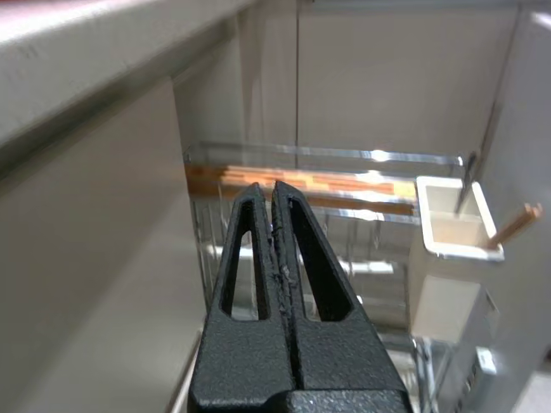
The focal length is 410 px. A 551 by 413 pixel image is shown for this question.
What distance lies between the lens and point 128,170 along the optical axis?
329mm

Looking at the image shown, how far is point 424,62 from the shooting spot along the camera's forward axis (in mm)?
675

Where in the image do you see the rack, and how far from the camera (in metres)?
[324, 154], 0.788 metres

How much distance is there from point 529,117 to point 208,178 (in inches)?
16.44

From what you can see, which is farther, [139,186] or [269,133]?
[269,133]

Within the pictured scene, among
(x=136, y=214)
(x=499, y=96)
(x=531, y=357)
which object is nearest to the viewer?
(x=136, y=214)

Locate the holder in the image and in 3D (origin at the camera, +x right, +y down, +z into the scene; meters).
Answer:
[450, 320], at (0.210, 0.139, 0.529)

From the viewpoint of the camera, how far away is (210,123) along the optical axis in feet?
2.32

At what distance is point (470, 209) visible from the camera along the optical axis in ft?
1.81

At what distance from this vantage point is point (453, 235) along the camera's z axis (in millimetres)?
529

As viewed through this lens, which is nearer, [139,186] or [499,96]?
[139,186]

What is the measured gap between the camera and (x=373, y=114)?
0.73 meters

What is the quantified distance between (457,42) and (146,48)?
523 mm

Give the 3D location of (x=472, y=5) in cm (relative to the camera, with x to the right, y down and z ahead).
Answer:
(27.6, -28.5, 62.5)

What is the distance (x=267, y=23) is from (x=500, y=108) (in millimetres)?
391

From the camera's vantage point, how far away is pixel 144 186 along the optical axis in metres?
0.36

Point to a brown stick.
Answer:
(513, 225)

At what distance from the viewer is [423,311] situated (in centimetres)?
53.2

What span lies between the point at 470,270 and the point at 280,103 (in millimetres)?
424

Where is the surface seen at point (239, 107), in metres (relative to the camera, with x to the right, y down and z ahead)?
(-0.062, -0.162, 0.683)
